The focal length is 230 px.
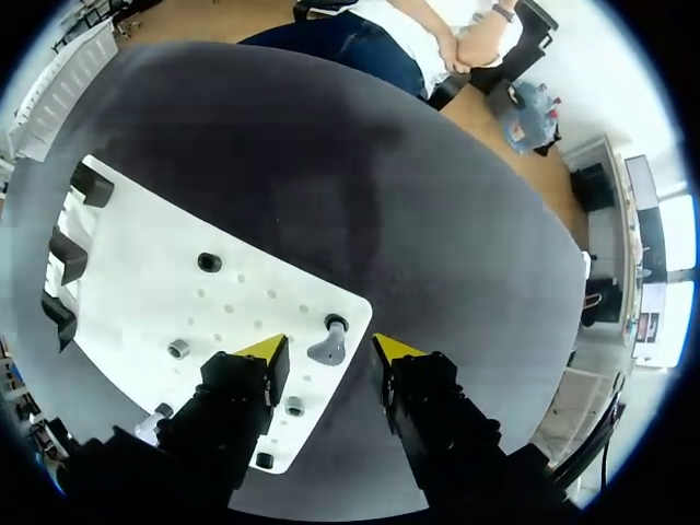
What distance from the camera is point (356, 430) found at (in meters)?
0.134

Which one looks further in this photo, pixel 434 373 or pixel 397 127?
pixel 397 127

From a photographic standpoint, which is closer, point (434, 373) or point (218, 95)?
point (434, 373)

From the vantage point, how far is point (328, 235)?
0.474 ft

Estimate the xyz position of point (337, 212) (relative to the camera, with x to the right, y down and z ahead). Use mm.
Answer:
(0, -27, 147)

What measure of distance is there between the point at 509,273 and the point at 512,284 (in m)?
0.012

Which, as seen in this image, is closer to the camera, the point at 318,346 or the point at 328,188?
the point at 318,346

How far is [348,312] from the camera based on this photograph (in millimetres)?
135

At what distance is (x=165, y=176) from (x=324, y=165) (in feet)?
0.389

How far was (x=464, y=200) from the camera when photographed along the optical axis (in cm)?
16.6

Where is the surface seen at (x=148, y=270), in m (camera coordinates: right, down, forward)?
(-0.124, 0.010, 0.115)

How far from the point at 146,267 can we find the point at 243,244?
0.244ft

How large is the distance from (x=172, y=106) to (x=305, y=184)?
5.91 inches

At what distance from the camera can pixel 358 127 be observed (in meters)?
0.156

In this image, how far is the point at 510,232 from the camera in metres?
0.174

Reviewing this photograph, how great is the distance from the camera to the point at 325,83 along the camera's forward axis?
156mm

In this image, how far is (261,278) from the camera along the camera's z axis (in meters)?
0.129

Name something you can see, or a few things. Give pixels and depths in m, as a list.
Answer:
- earbud [325,353]: 0.097 m
